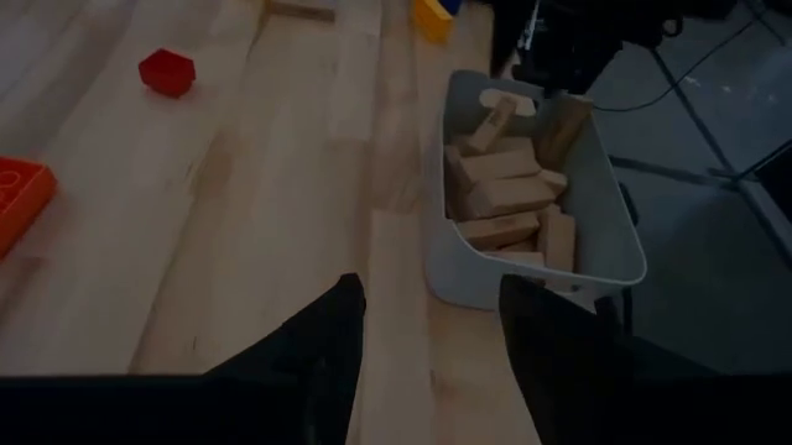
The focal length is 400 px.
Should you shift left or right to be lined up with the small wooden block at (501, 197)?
Right, no doubt.

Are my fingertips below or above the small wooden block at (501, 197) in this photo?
In the photo, the fingertips are below the small wooden block at (501, 197).

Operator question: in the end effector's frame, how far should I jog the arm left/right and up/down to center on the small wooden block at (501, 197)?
It's 6.8 cm right and 2.8 cm down in the gripper's frame.

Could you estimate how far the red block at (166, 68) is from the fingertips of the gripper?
It's 35.3 cm.

